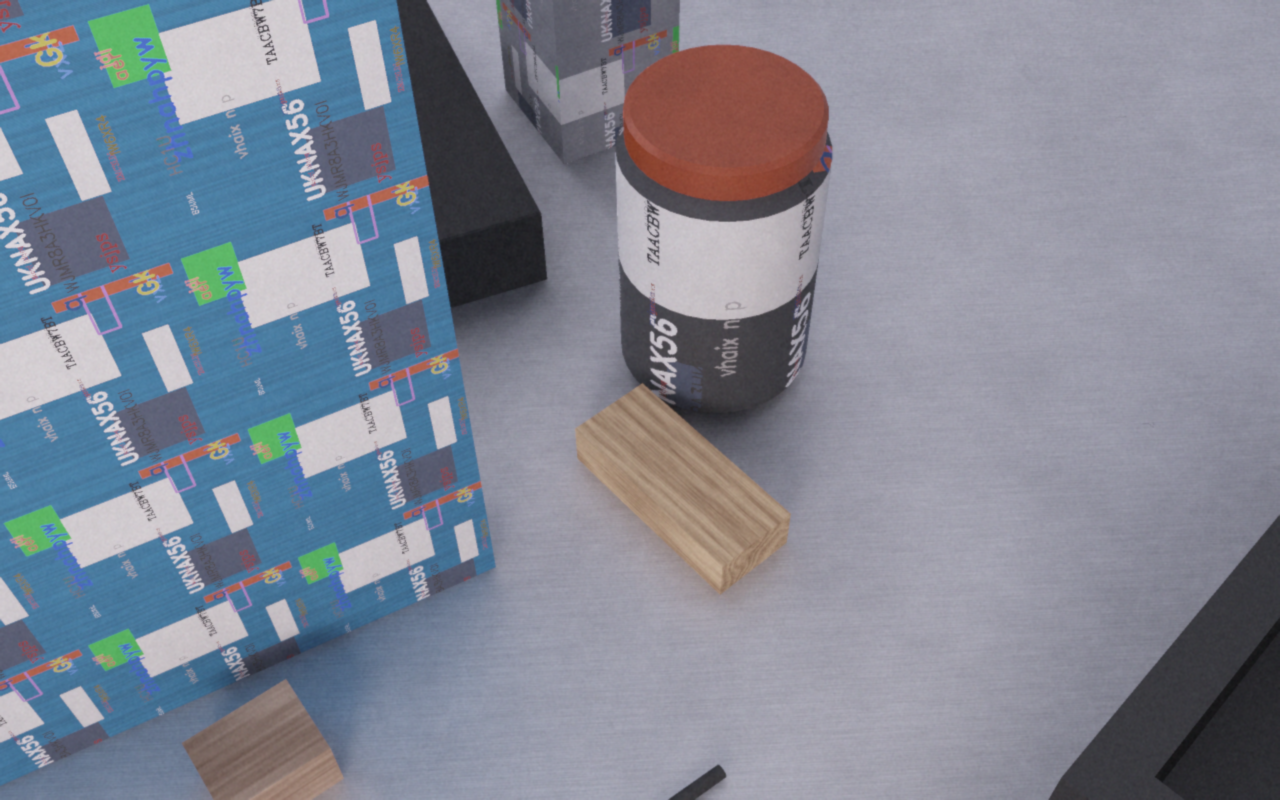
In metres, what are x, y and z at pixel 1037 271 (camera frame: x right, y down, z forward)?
(0.180, -0.058, 0.590)

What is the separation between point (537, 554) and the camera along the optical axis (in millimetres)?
497

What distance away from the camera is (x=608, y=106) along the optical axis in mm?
626

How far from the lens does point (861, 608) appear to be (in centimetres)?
48.1

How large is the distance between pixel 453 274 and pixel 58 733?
23.8 cm

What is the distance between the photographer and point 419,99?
1.988 feet

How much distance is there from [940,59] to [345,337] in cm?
43.2

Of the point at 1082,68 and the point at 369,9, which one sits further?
the point at 1082,68

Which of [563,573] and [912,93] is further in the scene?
[912,93]

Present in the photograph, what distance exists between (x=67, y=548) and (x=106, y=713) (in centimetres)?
9.1

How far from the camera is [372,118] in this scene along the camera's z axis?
0.322 meters

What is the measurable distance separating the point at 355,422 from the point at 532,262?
19.5 centimetres

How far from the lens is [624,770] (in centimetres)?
44.2

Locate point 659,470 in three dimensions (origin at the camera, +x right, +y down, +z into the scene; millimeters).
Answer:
(7, 27, 497)

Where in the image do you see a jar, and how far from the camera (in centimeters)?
(720, 224), 45.2 centimeters

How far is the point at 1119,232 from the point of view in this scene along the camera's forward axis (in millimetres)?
606

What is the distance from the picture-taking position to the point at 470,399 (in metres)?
0.546

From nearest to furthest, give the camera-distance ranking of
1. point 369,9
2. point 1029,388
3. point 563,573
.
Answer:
1. point 369,9
2. point 563,573
3. point 1029,388
